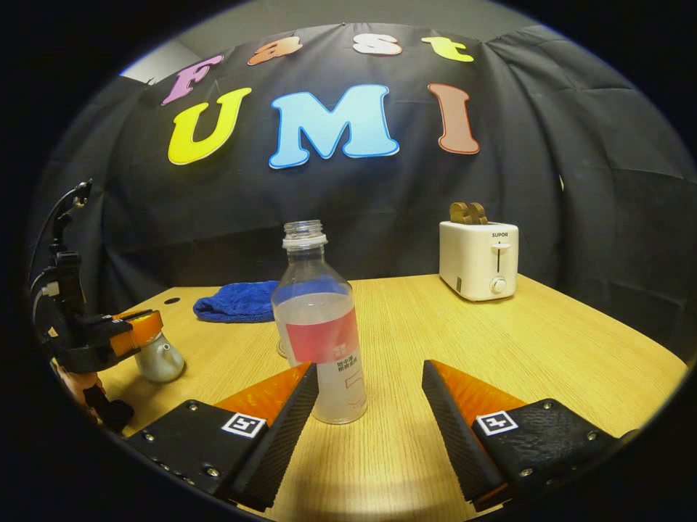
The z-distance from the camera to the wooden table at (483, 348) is 21 cm.
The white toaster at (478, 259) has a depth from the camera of 31 cm.
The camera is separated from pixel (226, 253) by 61 cm.
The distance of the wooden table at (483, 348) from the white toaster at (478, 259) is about 16 cm.
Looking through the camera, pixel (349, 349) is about 13 cm away.
